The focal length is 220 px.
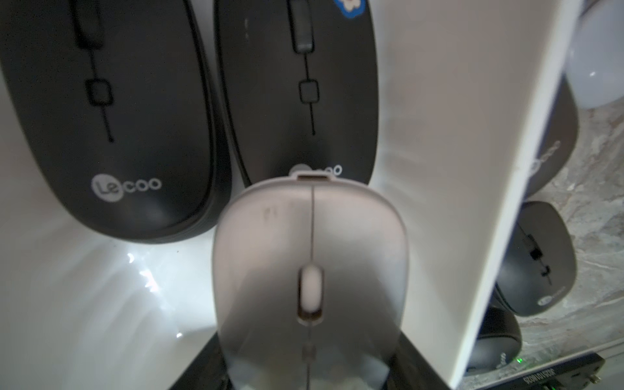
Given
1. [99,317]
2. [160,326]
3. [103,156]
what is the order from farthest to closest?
[160,326], [99,317], [103,156]

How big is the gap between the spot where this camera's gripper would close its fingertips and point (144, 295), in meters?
0.095

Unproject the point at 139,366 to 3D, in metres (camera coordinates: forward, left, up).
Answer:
(0.125, 0.096, -0.090)

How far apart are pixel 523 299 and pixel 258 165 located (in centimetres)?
20.4

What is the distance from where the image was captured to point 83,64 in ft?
0.214

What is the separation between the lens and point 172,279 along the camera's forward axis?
0.398 ft

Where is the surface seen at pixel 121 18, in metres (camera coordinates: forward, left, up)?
(0.065, 0.055, 0.051)

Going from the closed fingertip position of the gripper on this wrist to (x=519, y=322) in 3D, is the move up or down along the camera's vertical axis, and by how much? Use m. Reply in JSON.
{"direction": "down", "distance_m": 0.068}

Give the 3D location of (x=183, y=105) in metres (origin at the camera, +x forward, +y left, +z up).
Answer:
(0.073, 0.041, 0.030)

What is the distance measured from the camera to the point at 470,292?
0.074 meters

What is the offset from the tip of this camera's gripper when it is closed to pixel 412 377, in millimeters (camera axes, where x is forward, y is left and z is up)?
(-33, -30, 3)

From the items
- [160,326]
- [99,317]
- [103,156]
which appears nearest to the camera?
[103,156]

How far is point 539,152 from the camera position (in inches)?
4.00

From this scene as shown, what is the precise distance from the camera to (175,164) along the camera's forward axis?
0.250 ft

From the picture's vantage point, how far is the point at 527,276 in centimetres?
14.7

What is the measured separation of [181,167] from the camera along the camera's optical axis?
3.03 inches

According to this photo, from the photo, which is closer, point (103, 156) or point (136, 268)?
point (103, 156)

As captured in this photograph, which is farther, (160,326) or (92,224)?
(160,326)

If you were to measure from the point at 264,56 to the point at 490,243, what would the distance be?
8.9cm

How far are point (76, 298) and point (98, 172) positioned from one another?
2.74 inches

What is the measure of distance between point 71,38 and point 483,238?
0.442 ft

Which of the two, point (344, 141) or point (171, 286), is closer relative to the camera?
point (344, 141)

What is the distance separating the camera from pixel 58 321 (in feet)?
0.301

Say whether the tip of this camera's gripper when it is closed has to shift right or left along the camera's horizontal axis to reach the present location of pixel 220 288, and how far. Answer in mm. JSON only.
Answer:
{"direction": "left", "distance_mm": 22}

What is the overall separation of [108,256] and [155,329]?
0.170ft

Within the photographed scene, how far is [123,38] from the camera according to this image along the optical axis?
0.217ft

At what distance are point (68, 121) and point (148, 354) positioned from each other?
0.129m
